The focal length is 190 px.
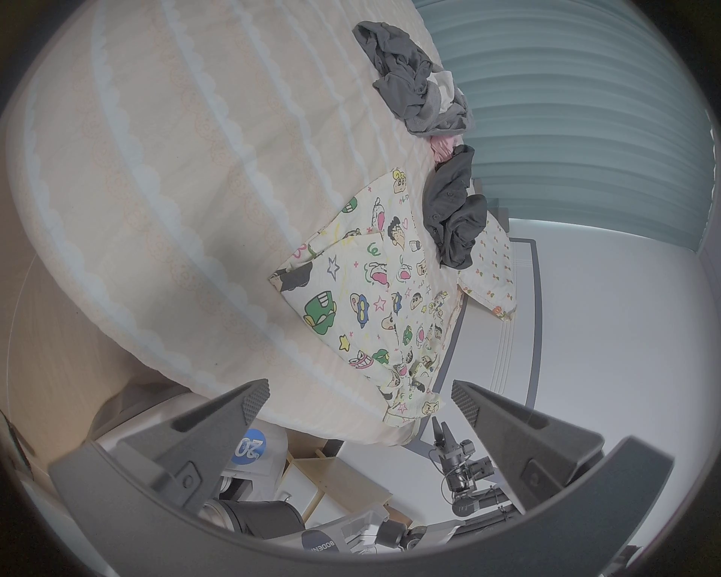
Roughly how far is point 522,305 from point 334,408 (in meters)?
1.101

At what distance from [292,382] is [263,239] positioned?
0.533 feet

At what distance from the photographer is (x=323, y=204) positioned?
20.8 centimetres

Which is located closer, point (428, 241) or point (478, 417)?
point (478, 417)

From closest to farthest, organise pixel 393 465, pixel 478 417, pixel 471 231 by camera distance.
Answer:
pixel 478 417 → pixel 471 231 → pixel 393 465

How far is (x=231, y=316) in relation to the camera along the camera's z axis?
0.486 feet

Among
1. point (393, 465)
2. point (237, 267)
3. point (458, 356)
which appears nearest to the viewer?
point (237, 267)

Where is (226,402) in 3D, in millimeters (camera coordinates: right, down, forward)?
(-53, 45, 61)

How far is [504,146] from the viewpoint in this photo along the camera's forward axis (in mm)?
938

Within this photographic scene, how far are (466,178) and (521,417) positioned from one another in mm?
567

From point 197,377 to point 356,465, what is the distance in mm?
931

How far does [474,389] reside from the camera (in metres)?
0.075

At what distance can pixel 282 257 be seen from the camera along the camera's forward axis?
0.587ft

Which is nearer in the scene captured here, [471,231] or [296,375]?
[296,375]

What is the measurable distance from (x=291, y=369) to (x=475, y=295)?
0.920 meters

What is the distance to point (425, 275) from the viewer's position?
449mm

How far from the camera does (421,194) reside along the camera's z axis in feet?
1.410

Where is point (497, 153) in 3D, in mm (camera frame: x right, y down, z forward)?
(957, -944, 1002)

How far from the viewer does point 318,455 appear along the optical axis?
2.625 feet

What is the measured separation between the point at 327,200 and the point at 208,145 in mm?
133

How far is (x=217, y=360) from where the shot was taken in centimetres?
14.2

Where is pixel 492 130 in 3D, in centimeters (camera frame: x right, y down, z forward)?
(87.1, -104.2, 89.2)

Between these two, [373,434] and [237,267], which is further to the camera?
[373,434]
